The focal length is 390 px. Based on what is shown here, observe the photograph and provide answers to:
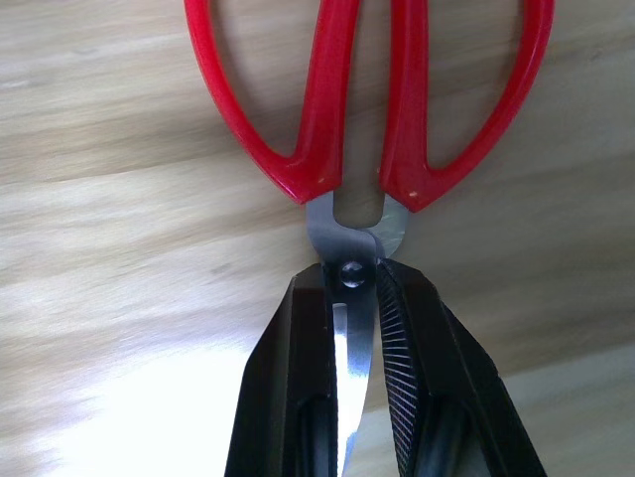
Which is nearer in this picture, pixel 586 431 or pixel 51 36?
pixel 51 36

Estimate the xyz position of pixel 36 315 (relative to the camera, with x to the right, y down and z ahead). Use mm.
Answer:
(-76, 21, 106)

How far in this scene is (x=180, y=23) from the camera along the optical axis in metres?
0.10

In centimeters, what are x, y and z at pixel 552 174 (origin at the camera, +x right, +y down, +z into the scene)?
(6.7, -1.9, 11.0)

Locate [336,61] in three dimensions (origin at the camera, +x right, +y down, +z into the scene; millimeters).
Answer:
(5, -45, 98)

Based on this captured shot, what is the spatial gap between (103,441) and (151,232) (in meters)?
0.06

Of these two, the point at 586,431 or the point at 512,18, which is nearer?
the point at 512,18

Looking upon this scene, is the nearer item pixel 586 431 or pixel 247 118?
pixel 247 118

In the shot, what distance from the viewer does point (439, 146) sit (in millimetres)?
104

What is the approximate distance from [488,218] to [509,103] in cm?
3.1

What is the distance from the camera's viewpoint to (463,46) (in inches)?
4.06

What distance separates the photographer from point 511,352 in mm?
118

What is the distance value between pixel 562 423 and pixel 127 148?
0.15m

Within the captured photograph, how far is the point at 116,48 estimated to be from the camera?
0.10 meters

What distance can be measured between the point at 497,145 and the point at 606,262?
51 millimetres

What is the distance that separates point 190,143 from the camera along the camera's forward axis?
102 mm

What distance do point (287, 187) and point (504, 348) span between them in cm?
8.1

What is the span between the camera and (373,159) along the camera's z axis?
0.338 feet

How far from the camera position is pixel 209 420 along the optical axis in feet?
0.37

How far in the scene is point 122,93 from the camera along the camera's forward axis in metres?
0.10

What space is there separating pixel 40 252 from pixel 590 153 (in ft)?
0.51
